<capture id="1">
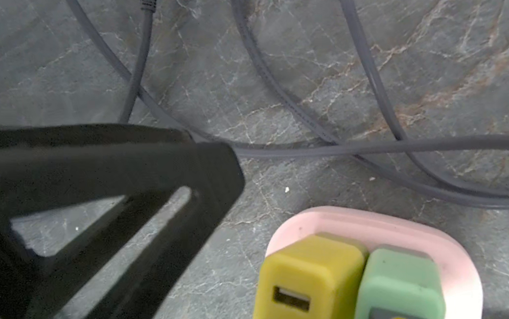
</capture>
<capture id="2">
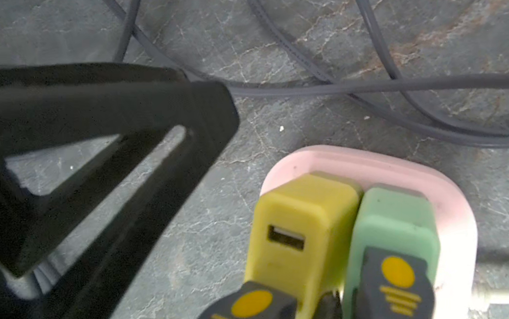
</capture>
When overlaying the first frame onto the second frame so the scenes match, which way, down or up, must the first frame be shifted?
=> up
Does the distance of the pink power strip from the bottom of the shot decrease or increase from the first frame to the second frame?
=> increase
